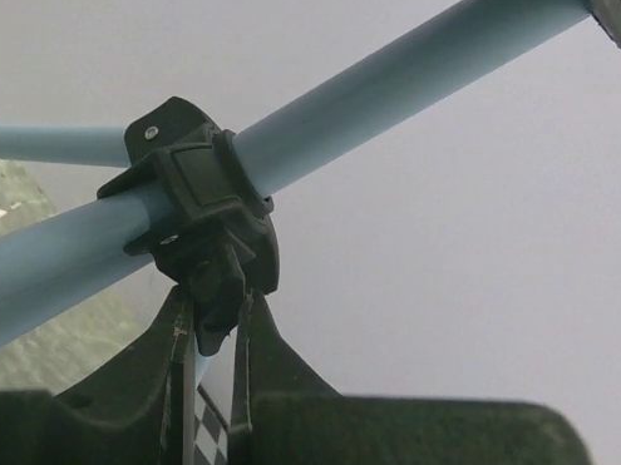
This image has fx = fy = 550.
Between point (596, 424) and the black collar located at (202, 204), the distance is 71.8 cm.
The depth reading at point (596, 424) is 69.8 cm.
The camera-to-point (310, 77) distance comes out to 55.6 cm.
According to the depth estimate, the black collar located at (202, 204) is 12.7 cm from the camera.
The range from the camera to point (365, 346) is 65.0 cm.
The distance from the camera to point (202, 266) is 12.9 cm.
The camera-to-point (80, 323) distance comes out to 50.6 cm.
